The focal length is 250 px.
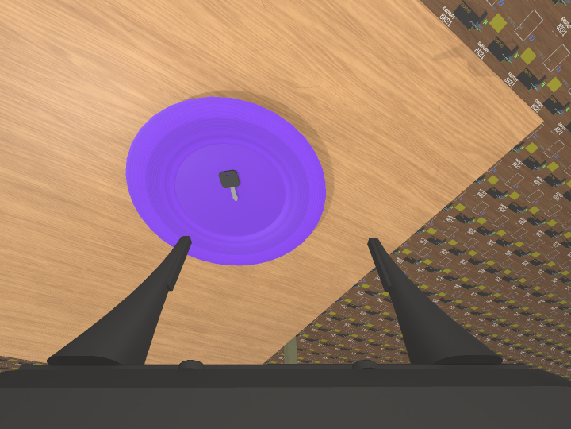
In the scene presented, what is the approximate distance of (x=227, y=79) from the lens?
0.257 meters

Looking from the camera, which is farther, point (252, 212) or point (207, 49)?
point (252, 212)

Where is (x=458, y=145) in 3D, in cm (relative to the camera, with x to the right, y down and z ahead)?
(21.6, -8.6, 30.9)

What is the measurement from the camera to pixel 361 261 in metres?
0.432

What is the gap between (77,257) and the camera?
404 mm

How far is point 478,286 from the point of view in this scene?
1.631 meters

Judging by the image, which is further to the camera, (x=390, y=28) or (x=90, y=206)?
(x=90, y=206)

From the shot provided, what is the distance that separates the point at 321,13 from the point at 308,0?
0.016 meters

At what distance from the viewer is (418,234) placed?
1.333 m

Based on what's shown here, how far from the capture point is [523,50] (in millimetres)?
836

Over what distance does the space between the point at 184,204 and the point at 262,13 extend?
23.8 cm

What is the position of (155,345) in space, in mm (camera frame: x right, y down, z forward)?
(-307, 309, 585)

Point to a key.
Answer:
(230,181)

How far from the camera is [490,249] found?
4.655ft

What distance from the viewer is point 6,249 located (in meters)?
0.387

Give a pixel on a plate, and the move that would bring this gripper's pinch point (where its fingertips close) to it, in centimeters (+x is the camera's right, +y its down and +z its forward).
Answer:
[196, 193], offset (-11.8, -3.9, 23.1)

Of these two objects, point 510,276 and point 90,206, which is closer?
point 90,206

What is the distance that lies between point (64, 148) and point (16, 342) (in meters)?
0.568

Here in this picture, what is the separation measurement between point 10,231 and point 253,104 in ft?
1.359
